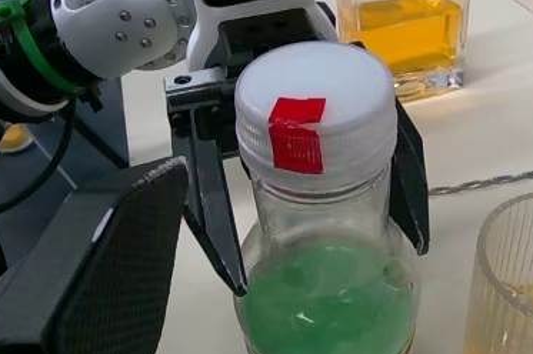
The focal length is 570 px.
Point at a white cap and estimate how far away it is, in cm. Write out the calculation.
Position in the image: (315, 102)
Edges: (237, 119), (394, 113)
Size in the image = sqrt((394 - 237)**2 + (119 - 113)**2) = 157 px
Actual size ~ 3.5 cm
Depth = focal length * actual size / size in the image = 570 * 3.5 / 157 = 12.7 cm
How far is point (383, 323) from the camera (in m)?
0.164
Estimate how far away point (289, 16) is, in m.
0.219
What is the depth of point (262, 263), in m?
0.167
